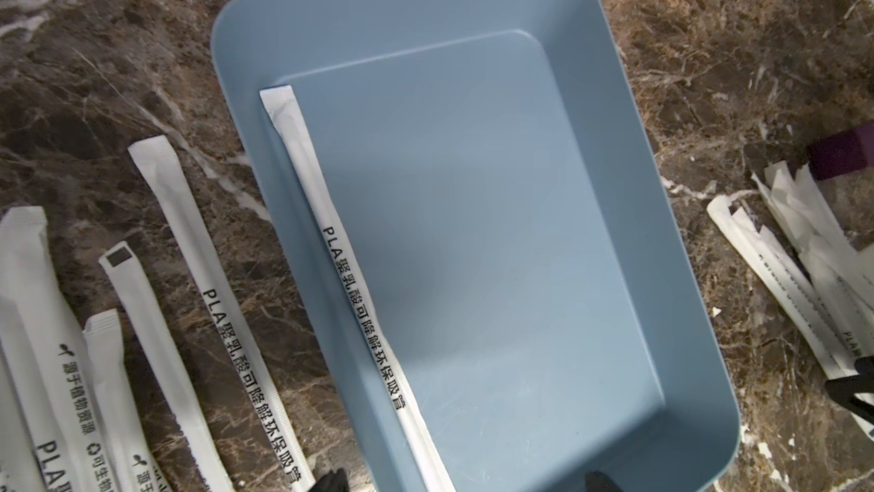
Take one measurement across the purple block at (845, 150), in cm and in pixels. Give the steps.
Real size ≈ 2.9 cm
Endpoints: (839, 133), (853, 171)
Apparent size = sqrt((853 - 839)^2 + (171 - 133)^2) = 40 px
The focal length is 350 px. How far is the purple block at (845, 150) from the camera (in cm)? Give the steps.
Distance from the camera = focal length * real size / apparent size = 350 * 2.9 / 40 = 25.4 cm
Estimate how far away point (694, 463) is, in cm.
18.3
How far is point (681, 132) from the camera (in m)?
0.25
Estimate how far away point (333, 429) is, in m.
0.17
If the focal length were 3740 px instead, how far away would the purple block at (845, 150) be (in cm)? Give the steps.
Distance from the camera = focal length * real size / apparent size = 3740 * 2.9 / 40 = 271.1 cm
